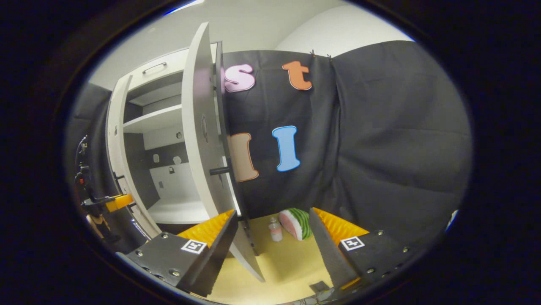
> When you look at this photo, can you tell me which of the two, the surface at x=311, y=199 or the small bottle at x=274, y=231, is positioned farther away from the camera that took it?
The surface at x=311, y=199
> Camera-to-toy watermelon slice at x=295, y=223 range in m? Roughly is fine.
0.56 m
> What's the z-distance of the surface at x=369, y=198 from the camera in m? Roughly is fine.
0.53 m
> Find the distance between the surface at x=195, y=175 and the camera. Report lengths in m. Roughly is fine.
0.13 m
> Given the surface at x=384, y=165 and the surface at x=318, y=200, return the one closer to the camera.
The surface at x=384, y=165
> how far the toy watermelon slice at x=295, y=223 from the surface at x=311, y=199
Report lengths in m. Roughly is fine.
0.30 m
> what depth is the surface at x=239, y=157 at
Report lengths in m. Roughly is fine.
0.67 m
